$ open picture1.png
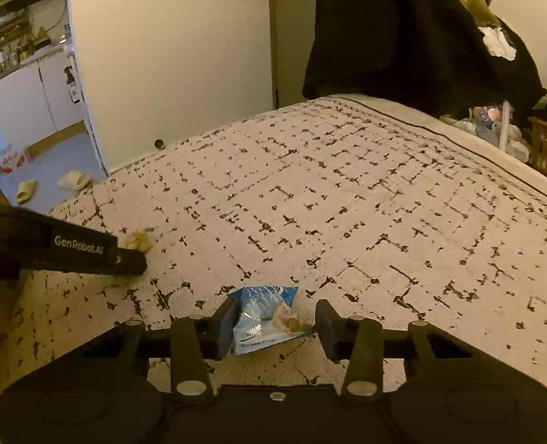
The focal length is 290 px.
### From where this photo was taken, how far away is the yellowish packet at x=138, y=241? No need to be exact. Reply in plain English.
Looks like 224 millimetres.

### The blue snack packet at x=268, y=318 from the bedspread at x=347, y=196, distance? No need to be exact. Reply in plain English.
Roughly 155 millimetres in a straight line.

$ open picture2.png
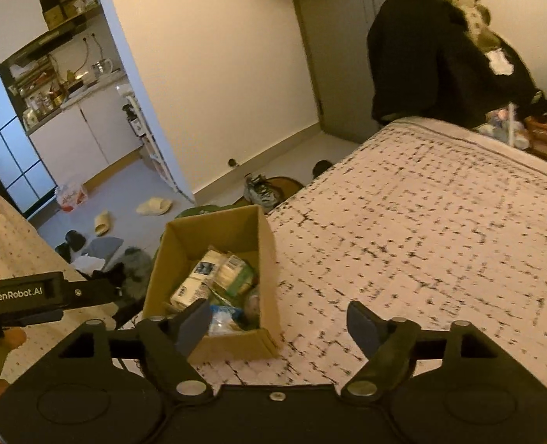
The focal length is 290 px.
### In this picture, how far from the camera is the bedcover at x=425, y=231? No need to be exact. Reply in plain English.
The bedcover at x=425, y=231 sits about 409 millimetres away.

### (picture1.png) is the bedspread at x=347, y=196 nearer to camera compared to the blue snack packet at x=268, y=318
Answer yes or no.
no

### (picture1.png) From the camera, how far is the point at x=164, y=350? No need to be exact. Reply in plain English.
Close to 80 millimetres.

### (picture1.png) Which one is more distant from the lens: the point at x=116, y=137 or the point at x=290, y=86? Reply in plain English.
The point at x=290, y=86 is deeper.

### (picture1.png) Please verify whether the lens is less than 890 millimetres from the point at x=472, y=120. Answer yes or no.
yes

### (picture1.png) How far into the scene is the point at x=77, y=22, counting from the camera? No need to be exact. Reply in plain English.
Around 697 millimetres.

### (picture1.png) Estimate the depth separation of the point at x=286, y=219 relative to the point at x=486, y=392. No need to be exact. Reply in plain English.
Close to 192 millimetres.

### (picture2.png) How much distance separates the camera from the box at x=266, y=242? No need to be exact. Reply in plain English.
378 millimetres or so.

